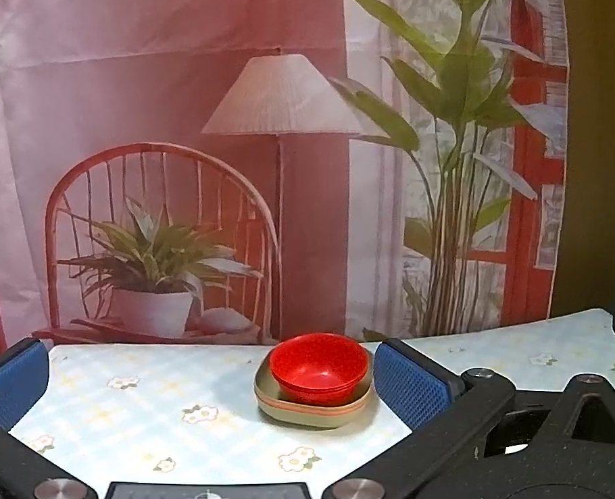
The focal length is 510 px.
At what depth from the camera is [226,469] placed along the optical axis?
1.682 feet

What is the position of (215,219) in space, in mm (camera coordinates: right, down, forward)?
(-147, -49, 808)

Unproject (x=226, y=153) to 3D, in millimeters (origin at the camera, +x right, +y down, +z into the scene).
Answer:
(-126, -150, 776)

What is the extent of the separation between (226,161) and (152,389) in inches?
14.40

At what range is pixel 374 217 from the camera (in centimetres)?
82.0

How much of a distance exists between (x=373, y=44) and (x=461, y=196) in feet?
0.926

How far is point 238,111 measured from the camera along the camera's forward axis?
756 mm

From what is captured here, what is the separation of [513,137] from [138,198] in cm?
63.1

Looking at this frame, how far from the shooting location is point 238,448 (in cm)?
54.8

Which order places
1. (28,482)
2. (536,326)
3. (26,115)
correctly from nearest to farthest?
(28,482) → (26,115) → (536,326)

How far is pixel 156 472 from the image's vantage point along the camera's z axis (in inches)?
19.65

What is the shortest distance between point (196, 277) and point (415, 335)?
0.401 metres

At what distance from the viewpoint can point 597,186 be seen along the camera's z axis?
0.842 m

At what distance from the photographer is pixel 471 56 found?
742 mm

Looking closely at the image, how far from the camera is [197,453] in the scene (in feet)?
1.761

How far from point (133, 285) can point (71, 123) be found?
30.0 centimetres

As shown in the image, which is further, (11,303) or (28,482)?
(11,303)

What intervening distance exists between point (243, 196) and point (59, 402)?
0.420 metres

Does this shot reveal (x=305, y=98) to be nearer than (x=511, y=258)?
Yes

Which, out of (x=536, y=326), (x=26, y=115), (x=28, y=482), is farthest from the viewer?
(x=536, y=326)

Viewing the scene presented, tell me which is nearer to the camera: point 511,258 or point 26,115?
point 26,115

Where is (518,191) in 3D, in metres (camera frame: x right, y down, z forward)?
(0.366, -0.093, 0.812)

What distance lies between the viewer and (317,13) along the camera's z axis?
713mm
